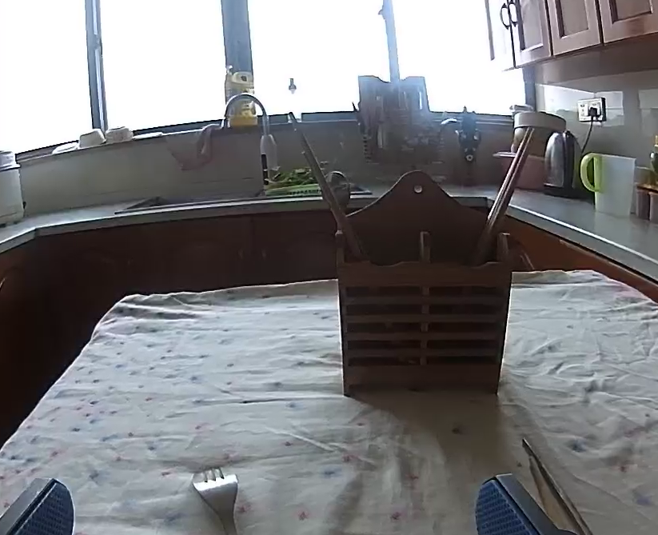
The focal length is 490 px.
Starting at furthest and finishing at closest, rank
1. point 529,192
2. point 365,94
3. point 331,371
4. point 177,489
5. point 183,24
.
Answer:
1. point 183,24
2. point 365,94
3. point 529,192
4. point 331,371
5. point 177,489

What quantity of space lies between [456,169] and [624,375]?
146.9cm

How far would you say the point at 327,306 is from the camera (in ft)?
2.09

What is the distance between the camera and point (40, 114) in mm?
1984

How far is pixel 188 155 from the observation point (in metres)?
1.88

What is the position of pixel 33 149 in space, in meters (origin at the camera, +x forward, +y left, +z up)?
(1.992, 1.365, 0.609)

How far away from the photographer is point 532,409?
0.38 metres

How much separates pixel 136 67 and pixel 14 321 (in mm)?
1321

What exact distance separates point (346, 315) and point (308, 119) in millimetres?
1678

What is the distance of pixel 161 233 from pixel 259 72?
0.99m

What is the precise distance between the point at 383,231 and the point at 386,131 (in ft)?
4.59

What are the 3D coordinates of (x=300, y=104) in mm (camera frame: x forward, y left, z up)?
(2052, 110, 706)

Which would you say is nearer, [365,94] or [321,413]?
[321,413]

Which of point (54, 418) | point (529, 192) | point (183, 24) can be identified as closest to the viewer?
point (54, 418)

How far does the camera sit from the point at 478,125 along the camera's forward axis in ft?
6.03

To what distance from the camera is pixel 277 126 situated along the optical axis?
1.89 metres

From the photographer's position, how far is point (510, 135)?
72.91 inches

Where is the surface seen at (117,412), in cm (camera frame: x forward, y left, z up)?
(38.6, 18.3, -12.3)

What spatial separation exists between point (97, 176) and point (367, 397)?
1853 mm

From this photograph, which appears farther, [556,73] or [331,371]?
[556,73]

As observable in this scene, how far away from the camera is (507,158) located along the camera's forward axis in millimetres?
1777

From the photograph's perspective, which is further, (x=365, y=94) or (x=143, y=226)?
(x=365, y=94)

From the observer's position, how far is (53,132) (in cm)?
201.1
